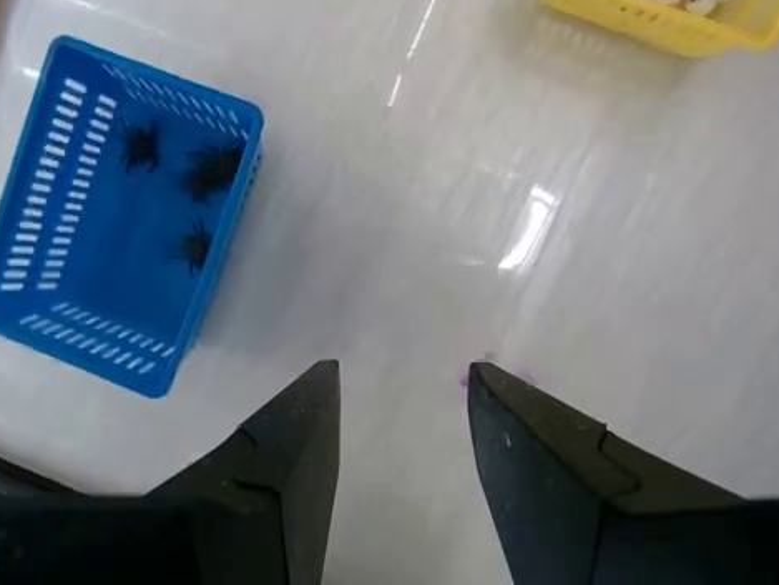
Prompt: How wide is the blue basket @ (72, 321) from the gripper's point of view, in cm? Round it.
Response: Around 12 centimeters.

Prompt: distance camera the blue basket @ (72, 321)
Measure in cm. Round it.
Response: Around 30 centimeters.

